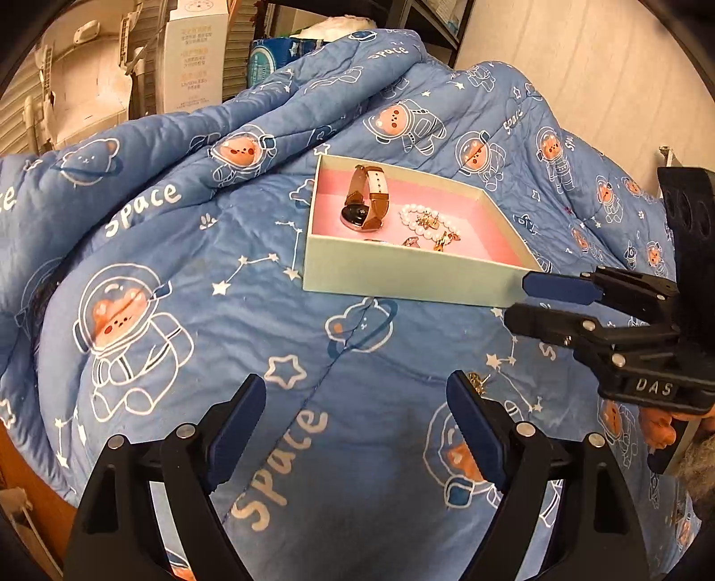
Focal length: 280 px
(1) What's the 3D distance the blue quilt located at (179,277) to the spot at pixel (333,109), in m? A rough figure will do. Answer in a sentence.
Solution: The segment joining the blue quilt located at (179,277) and the spot at pixel (333,109) has a length of 0.26 m.
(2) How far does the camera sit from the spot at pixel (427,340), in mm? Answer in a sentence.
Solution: The z-distance from the camera to the spot at pixel (427,340) is 186 mm.
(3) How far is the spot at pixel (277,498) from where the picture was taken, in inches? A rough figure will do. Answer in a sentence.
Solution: From the lens, the spot at pixel (277,498) is about 4 in away.
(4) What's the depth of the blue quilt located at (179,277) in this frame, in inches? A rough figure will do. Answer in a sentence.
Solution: The distance between the lens and the blue quilt located at (179,277) is 6 in.
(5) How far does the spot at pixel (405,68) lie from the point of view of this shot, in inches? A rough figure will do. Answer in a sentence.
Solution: In camera coordinates, the spot at pixel (405,68) has a depth of 12 in.
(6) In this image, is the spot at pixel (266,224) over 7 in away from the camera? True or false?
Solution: true
